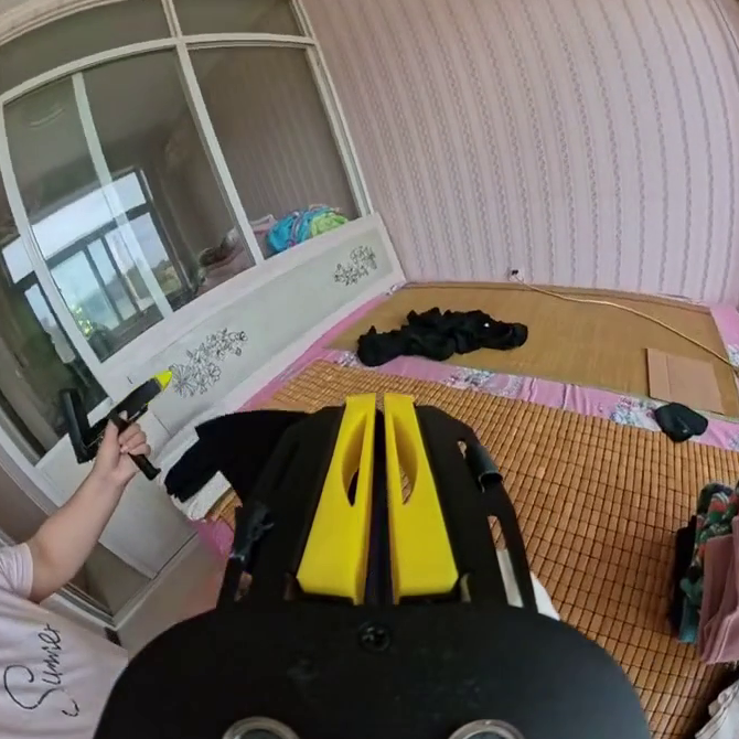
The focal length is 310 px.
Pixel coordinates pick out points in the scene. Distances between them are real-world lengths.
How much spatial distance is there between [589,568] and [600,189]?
5.646 feet

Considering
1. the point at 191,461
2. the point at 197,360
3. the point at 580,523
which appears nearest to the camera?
the point at 580,523

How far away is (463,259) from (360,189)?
877mm

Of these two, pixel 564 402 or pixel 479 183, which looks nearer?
pixel 564 402

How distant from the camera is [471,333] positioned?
4.387 feet

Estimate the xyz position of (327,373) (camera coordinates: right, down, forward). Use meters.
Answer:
(-0.206, 0.018, 1.485)

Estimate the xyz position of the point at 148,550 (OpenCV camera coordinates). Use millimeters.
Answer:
(-1221, 957, 1252)

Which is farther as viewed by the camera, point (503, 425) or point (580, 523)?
point (503, 425)

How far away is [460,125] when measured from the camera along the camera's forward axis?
4.783ft

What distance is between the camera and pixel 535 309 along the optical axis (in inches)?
58.46

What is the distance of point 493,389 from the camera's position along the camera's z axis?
1078mm

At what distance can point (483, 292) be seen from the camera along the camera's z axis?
179.6cm

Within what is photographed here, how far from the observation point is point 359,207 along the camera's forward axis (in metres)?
2.04

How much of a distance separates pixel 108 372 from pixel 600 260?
245.2 centimetres

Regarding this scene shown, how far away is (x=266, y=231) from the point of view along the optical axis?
6.257 ft

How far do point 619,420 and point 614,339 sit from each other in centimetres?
52.8

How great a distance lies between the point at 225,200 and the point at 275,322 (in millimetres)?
735

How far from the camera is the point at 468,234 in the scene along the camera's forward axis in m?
1.83

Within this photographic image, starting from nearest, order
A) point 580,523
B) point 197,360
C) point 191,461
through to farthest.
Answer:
point 580,523 → point 191,461 → point 197,360

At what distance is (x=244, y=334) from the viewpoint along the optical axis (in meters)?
1.43

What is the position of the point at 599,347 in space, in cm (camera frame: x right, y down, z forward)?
(96.7, -10.8, 109.3)

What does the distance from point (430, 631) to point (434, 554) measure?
0.063 feet

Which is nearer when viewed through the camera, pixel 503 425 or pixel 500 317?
pixel 503 425
